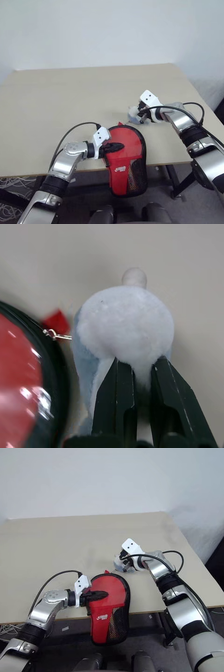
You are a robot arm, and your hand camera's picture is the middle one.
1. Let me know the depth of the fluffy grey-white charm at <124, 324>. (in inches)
3.1 inches
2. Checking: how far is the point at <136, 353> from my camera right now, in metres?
0.075 metres
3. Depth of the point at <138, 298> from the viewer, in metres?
0.082 metres
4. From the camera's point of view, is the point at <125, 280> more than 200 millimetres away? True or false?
False
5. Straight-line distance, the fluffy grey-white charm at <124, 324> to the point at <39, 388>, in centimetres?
10.1 centimetres
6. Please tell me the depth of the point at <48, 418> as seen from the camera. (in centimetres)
13.8 centimetres
